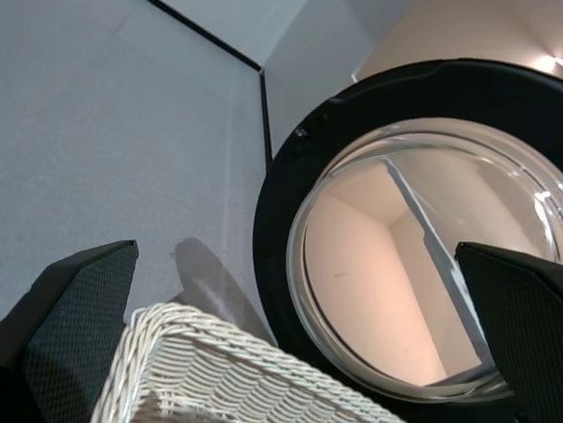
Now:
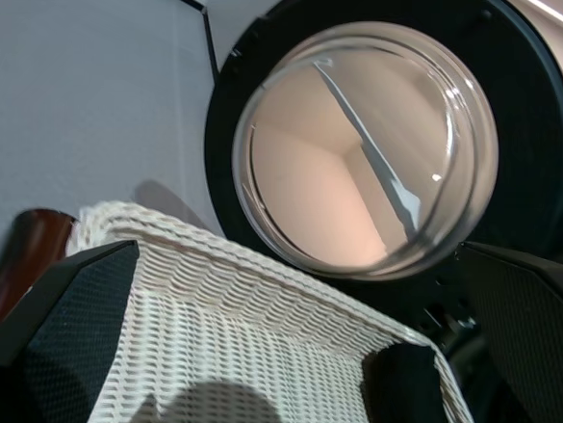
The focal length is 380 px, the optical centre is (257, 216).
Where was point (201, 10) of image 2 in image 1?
[259, 70]
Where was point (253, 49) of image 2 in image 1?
[319, 130]
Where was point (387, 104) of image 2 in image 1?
[465, 207]
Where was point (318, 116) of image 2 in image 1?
[384, 208]
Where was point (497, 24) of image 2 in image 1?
out of view
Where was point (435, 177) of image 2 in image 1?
hidden
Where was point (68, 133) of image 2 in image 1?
[120, 182]
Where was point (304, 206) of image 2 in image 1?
[359, 301]
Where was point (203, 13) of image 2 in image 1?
[260, 74]
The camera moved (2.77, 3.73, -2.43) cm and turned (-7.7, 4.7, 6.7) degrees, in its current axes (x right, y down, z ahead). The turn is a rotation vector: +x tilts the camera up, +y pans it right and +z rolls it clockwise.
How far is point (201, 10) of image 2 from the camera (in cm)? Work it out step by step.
In image 1: (259, 70)
Lens distortion: small
Corrected for the turn = (259, 70) rotated by (7.7, -4.7, -6.7) degrees = (206, 10)
Disparity in x = 206 - 201 = 5 px, too small to triangulate
Depth ≈ 170.3 cm
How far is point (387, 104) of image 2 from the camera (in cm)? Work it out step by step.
In image 1: (465, 207)
Lens distortion: small
Corrected for the turn = (465, 207) rotated by (7.7, -4.7, -6.7) degrees = (424, 135)
Disparity in x = 424 - 387 = 37 px
Pixels from centre = 424 - 257 = 167 px
Depth = (focal length · move right - pixels from centre · move ahead) / disparity = (380 · 2.77 - 167 · (-2.43)) / 37 = (1052.6 - (-405.81)) / 37 = 1458.41 / 37 = 39.4 cm
